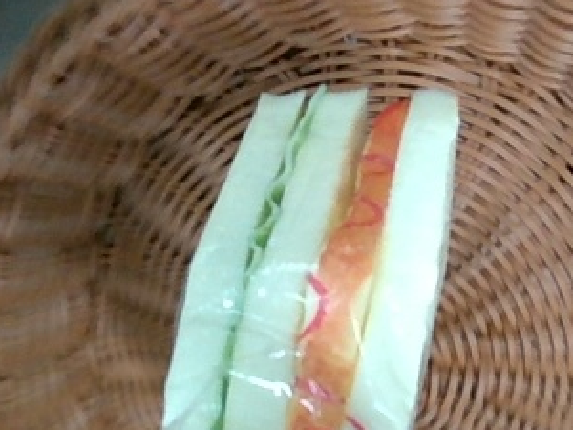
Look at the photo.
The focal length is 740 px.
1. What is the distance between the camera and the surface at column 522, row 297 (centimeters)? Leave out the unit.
25.4
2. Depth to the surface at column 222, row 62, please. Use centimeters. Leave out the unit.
25.1
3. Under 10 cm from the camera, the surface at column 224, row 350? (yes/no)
no
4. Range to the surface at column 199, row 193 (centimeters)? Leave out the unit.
27.2
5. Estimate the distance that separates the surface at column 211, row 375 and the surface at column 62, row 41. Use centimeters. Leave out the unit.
12.9
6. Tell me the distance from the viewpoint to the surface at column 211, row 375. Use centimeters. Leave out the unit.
13.7
